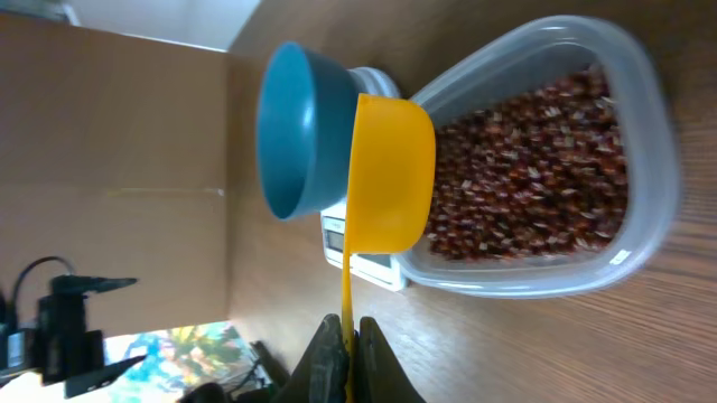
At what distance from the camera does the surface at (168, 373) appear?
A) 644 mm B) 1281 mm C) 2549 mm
C)
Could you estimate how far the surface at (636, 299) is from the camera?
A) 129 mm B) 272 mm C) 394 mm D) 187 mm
D)
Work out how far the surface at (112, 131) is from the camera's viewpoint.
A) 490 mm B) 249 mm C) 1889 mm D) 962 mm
D)
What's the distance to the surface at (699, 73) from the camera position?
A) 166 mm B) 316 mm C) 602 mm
A)
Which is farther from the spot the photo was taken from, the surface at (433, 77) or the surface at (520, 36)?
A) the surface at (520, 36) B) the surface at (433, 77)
B)
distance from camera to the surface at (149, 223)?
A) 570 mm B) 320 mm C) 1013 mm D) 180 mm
C)
